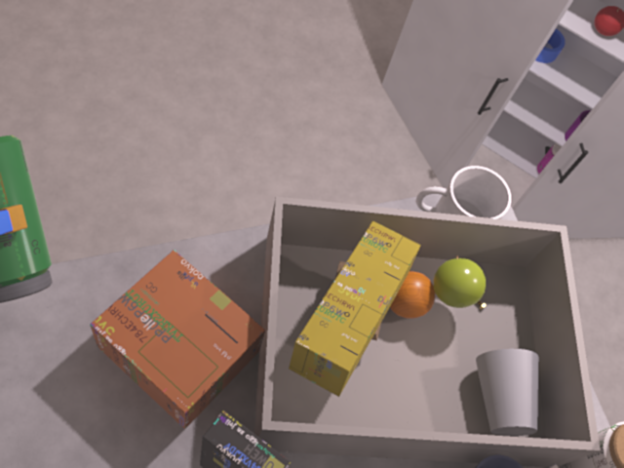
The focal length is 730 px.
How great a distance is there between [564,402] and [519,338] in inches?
4.93

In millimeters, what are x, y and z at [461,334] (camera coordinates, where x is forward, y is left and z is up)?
(1028, -211, -142)

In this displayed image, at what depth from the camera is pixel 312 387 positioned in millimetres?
960

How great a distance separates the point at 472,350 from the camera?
3.345ft

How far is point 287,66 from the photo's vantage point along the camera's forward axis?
2.38m

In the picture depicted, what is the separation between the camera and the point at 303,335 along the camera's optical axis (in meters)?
0.82

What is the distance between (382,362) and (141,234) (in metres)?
1.20

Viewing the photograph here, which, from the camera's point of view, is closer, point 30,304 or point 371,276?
point 371,276

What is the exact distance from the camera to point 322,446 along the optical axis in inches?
34.69

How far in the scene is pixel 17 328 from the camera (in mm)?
939

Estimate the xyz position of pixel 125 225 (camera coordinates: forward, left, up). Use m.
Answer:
(2.035, 0.521, 0.023)

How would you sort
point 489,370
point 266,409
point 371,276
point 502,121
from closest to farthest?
point 266,409, point 371,276, point 489,370, point 502,121

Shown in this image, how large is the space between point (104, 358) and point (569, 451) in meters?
0.59

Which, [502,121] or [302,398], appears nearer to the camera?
[302,398]

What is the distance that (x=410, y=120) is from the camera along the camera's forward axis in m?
2.31

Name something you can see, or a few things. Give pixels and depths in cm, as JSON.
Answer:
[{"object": "cup", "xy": [510, 390], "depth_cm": 92.4}, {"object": "box", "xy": [353, 309], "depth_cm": 85.6}]

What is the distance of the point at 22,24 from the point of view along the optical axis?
2295 mm

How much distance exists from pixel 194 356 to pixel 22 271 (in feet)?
0.85
